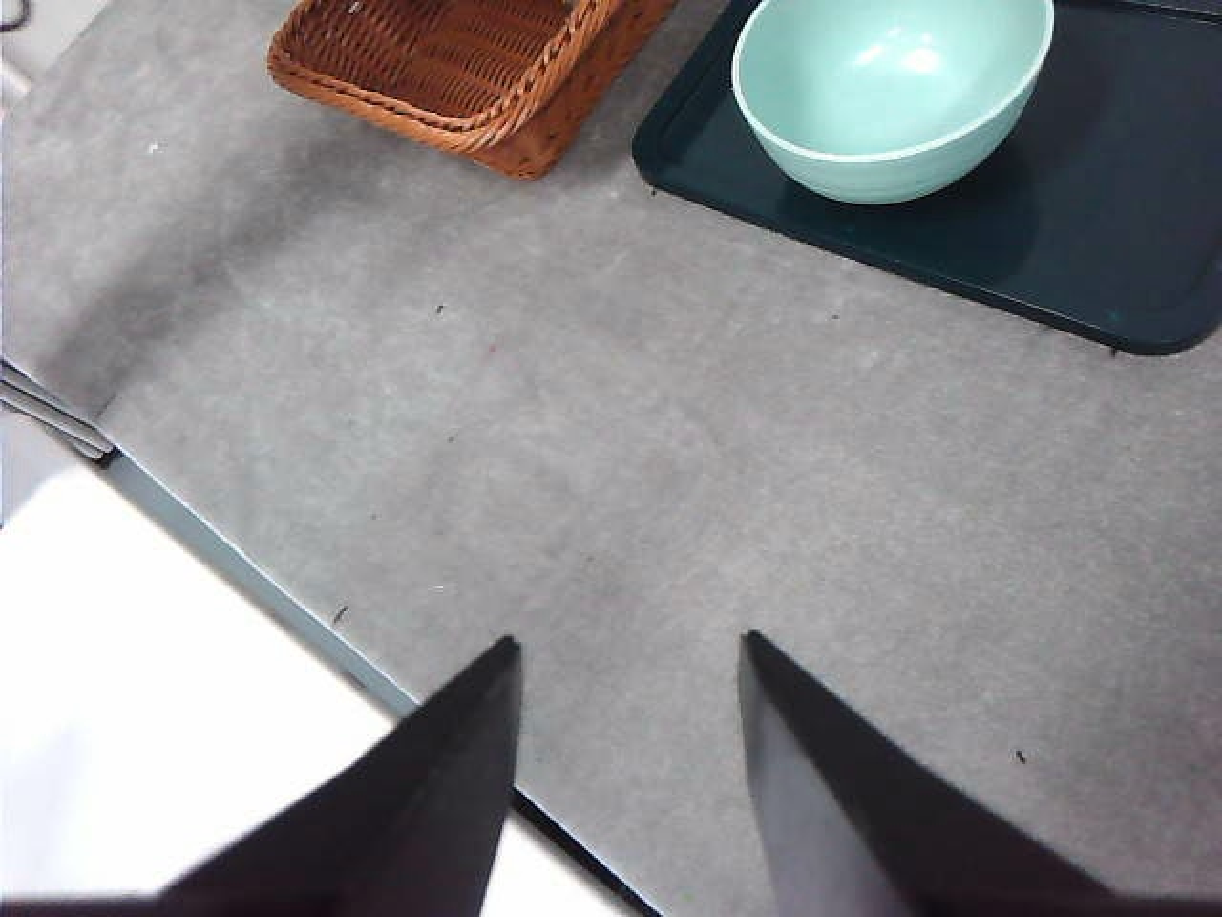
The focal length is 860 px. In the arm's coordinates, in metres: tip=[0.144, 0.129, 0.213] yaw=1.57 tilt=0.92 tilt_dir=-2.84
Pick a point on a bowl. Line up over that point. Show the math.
Bowl: pixel (888, 88)
Where the gripper would land: (841, 812)
Gap right in the picture ≈ 0.056 m
Gap up in the picture ≈ 0.297 m
Picture right, in the arm's axes = (cos(yaw), sin(yaw)) = (cos(1.57), sin(1.57)) = (0.001, 1.000)
Picture up, in the arm's axes = (-sin(yaw), cos(yaw)) = (-1.000, 0.001)
Move = gap right × picture right + gap up × picture up = 0.056 × (0.001, 1.000) + 0.297 × (-1.000, 0.001) = (-0.297, 0.056) m
Target = tip + move = (0.144, 0.129) + (-0.297, 0.056) = (-0.153, 0.185) m
Length of the move = √((-0.297)² + 0.056²) = 0.302 m
Lined up before moving (within 0.02 m)? 0.302 ≥ 0.02, so no
